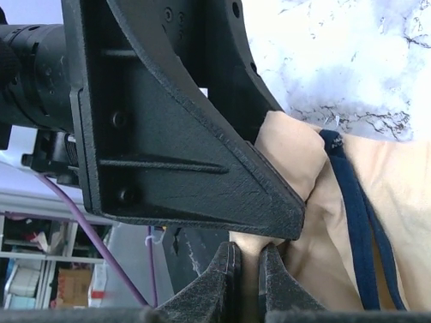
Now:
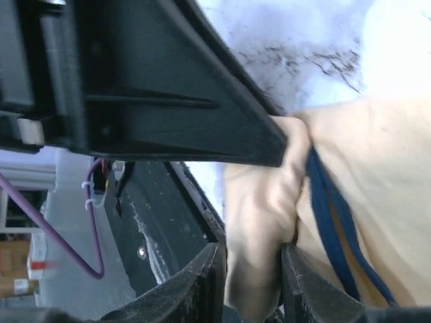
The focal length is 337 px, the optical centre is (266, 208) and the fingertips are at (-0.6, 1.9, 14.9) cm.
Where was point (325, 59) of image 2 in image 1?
[377, 118]
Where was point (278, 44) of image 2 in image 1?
[333, 103]
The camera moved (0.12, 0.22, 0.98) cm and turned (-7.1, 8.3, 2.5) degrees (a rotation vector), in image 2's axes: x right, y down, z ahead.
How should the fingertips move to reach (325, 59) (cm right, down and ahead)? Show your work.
Same point in image 1: (377, 118)
Lens distortion: small
Without the rotation = (377, 118) rotated by (7.1, -8.3, -2.5) degrees = (324, 72)
Parallax in y = 72 − 59 = 13 px
Pixels from centre = 72 − 208 = -136 px
Depth = (focal length × move down − pixels from centre × move ahead) ÷ parallax = (337 × 0.22 − (-136) × 0.98) ÷ 13 = (74.14 − (-133.28)) ÷ 13 = 207.42 ÷ 13 = 16.0 cm
Right of the camera = (x − centre x) × depth ÷ focal length = (325 − 266) × 16.0 ÷ 337 = 2.8 cm
Down from the camera = (y − centre y) × depth ÷ focal length = (59 − 208) × 16.0 ÷ 337 = -7.1 cm
Offset = (right, down, depth) − fingertips = (2.8, -7.1, 16.0) − (-0.6, 1.9, 14.9) = (3.4, -9.0, 1.1) cm
Would closing now pinch that exact spot? no
